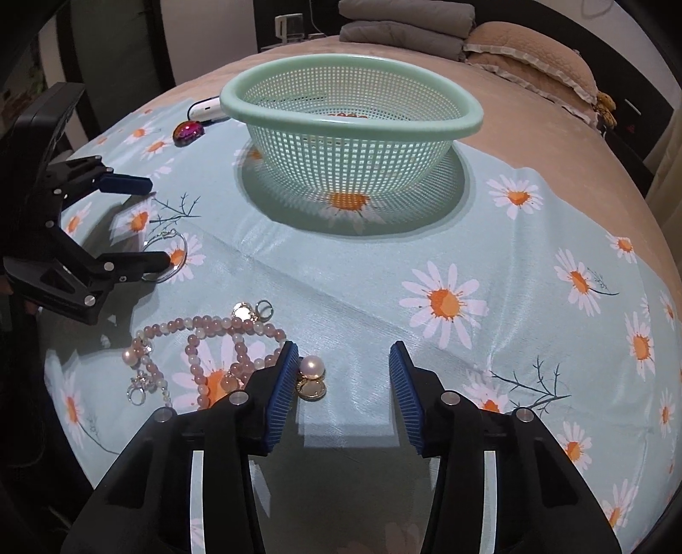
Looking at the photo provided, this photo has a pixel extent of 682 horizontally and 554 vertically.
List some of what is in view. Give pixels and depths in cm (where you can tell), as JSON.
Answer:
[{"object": "pink bead necklace", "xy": [205, 345]}, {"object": "pearl earring", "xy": [311, 375], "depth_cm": 12.2}, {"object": "bead bracelet", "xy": [348, 115]}]

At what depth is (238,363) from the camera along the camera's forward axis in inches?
4.95

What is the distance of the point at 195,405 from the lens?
112mm

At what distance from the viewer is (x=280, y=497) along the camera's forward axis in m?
0.09

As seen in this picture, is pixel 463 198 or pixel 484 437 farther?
pixel 463 198

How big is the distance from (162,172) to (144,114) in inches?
16.63

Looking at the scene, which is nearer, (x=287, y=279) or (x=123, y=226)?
(x=287, y=279)

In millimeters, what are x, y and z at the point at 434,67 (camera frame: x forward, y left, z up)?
(529, -274, 625)

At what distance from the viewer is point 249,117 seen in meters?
0.12

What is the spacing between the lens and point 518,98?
473 mm

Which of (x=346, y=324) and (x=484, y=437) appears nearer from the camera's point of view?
(x=484, y=437)

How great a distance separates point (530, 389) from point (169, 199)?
0.32m

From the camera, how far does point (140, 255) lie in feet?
0.44

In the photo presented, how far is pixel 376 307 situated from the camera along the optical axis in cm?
14.5

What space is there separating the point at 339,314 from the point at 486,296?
0.09 m

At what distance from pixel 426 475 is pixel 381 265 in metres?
0.12

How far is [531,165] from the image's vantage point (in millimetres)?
239

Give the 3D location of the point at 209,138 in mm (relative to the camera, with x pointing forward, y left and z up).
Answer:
(242, 151, 167)
